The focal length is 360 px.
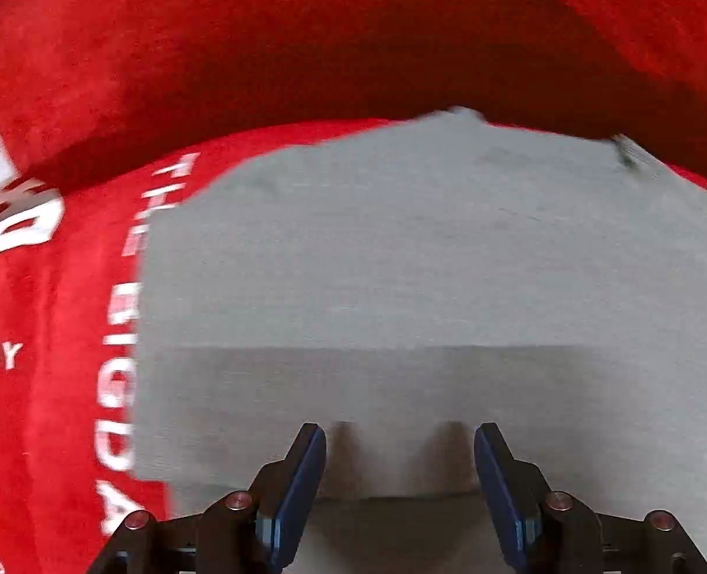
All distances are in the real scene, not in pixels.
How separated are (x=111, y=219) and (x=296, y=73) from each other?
176 mm

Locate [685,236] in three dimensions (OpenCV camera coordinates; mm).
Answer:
(207, -43, 155)

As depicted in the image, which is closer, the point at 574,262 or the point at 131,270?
the point at 574,262

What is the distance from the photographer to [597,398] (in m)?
0.126

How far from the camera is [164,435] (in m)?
0.138

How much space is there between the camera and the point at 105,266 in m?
0.215

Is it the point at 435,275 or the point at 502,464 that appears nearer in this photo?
the point at 502,464

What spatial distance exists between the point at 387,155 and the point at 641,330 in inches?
6.47

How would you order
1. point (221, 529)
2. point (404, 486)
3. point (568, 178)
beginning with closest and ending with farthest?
1. point (221, 529)
2. point (404, 486)
3. point (568, 178)

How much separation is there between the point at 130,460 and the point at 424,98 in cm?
27.3

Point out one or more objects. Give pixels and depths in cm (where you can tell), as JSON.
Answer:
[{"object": "backrest", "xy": [397, 29], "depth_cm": 16.0}, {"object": "small grey garment", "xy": [455, 291], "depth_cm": 15.4}, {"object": "red cover", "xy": [47, 408]}]

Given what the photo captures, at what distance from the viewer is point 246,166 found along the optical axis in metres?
0.207

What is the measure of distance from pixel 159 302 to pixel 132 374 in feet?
0.132

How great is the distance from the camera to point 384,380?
140 millimetres

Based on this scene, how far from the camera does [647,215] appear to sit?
0.164 m

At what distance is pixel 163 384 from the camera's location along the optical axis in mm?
148

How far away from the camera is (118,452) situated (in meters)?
0.153

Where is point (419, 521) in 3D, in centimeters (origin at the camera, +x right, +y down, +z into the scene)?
(2.4, 9.1, 11.7)
